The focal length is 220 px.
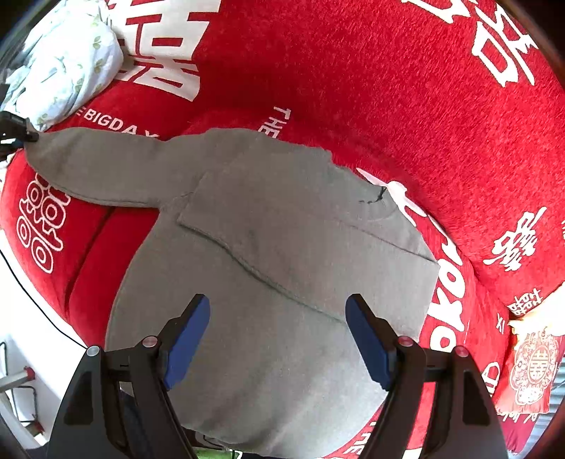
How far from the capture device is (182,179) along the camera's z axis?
10.51 inches

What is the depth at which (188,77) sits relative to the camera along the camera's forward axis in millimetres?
323

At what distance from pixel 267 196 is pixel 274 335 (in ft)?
0.570

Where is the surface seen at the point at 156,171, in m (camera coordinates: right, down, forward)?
(-0.173, -0.100, 0.269)

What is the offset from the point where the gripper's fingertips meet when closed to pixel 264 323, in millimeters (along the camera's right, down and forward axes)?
(-15, 58, 109)

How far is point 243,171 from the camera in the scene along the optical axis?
28.2 cm

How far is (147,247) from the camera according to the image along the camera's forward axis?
22.9cm

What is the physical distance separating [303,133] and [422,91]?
213 millimetres

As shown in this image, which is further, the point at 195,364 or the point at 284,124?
the point at 284,124

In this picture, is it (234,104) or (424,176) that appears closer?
(424,176)

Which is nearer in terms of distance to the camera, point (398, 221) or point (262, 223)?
point (262, 223)

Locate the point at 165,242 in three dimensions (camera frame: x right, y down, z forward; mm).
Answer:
(-132, 1, 236)

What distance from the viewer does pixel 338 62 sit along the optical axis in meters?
0.203

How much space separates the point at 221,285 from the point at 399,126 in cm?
31.2

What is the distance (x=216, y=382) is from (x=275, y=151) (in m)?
0.319

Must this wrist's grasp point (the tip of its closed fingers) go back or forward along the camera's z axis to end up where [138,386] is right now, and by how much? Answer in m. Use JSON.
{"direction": "back", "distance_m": 0.081}

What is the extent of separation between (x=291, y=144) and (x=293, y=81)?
0.102 m

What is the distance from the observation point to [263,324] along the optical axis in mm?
237

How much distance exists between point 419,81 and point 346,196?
0.208 meters

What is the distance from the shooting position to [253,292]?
245mm

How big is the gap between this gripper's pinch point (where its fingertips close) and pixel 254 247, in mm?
135

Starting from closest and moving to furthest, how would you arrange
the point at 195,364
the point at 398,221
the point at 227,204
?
the point at 195,364 < the point at 227,204 < the point at 398,221

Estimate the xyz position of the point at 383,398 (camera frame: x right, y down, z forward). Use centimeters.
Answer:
(16.5, 24.3, 24.1)

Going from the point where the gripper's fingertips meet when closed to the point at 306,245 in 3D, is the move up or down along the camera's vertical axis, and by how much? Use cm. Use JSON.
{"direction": "up", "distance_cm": 3.1}

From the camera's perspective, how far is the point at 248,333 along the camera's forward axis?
0.231 meters

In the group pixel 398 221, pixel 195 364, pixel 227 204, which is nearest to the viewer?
pixel 195 364

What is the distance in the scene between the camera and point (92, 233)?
237 mm
